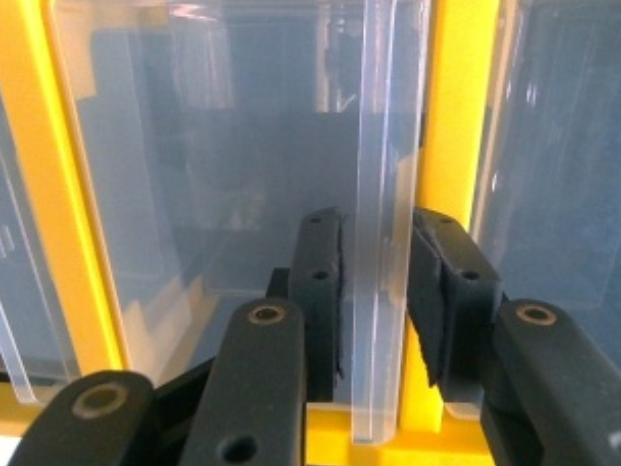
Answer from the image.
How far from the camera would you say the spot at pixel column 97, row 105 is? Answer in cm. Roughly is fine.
Approx. 11 cm
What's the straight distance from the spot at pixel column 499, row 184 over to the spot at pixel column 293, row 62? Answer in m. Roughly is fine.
Approx. 0.09 m
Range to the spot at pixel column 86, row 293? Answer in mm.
Approx. 112 mm
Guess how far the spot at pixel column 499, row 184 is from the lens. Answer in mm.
Approx. 172 mm
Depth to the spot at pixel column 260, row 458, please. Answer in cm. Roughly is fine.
Approx. 5 cm
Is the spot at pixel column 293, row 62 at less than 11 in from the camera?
Yes
